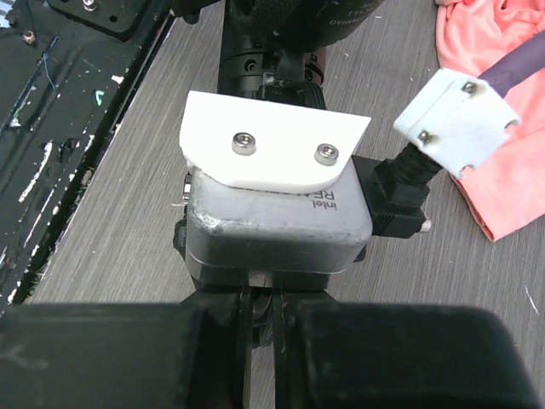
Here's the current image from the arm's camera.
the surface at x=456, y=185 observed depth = 11.0 inches.
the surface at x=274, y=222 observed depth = 3.0 inches.
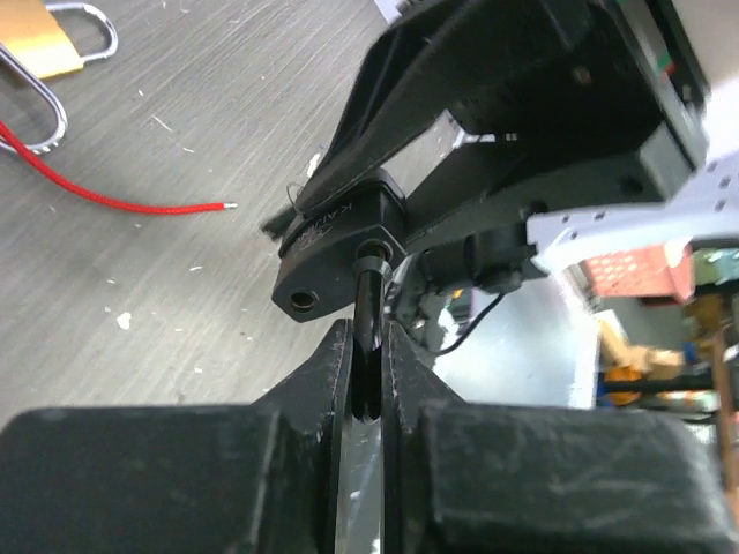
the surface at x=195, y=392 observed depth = 13.0 inches.
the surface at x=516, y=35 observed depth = 4.4 inches.
